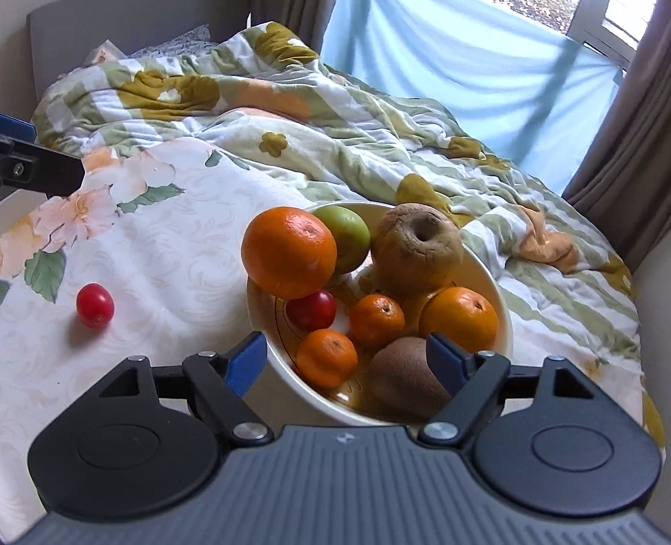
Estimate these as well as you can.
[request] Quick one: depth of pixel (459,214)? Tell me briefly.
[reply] 27.8 in.
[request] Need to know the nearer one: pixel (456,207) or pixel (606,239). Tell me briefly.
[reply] Looks like pixel (456,207).
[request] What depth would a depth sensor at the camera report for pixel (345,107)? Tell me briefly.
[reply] Roughly 31.3 in.
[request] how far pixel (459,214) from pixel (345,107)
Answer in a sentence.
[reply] My estimate is 16.5 in.
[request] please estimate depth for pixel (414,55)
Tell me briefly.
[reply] Close to 45.7 in.
